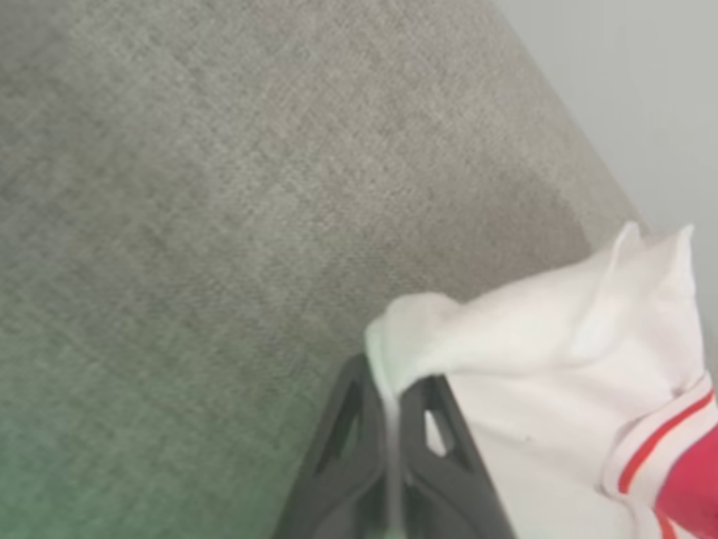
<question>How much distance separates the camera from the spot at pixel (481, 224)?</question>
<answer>185 mm</answer>
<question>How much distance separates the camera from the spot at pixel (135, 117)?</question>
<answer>127 mm</answer>
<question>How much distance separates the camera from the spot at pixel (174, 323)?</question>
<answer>120 mm</answer>
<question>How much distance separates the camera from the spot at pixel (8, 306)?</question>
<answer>104 mm</answer>
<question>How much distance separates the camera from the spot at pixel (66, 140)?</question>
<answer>117 mm</answer>
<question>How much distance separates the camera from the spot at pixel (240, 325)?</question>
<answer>128 mm</answer>
